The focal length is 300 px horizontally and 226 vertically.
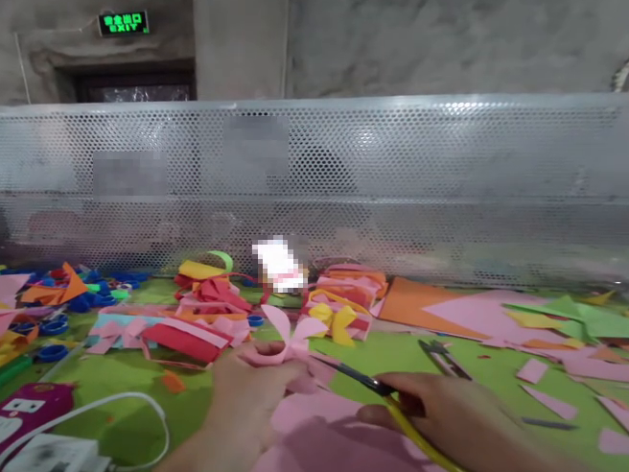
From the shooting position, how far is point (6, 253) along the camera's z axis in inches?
26.99

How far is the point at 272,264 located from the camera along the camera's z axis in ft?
2.12

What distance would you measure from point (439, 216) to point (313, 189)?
57.4 centimetres

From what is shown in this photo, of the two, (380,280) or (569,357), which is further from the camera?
(380,280)

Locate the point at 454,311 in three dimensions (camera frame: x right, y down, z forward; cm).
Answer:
(25.6, 19.3, 63.4)

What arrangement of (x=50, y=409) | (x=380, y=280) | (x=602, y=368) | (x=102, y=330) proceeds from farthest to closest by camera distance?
1. (x=380, y=280)
2. (x=602, y=368)
3. (x=102, y=330)
4. (x=50, y=409)

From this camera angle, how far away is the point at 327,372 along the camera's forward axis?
0.28 m

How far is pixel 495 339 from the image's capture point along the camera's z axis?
52.8cm

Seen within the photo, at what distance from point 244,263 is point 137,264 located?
30.6 cm

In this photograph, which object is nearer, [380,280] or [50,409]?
[50,409]

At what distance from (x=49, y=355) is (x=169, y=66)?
8.118 feet

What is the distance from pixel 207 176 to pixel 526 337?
1.20 metres

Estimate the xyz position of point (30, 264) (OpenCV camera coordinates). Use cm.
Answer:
(-76.5, 9.6, 66.5)

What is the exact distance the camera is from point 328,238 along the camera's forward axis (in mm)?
1102

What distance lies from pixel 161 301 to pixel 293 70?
2247 mm

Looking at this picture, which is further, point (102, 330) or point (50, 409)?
point (102, 330)

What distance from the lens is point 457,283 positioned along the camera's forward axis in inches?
32.61

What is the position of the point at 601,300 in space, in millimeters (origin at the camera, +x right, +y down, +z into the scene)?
(582, 186, 776)

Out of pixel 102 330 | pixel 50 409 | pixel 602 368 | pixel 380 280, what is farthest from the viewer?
pixel 380 280

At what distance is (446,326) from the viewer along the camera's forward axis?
561 millimetres

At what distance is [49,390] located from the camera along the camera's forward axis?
0.775 ft

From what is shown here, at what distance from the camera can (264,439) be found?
196mm

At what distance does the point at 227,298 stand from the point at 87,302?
0.898ft
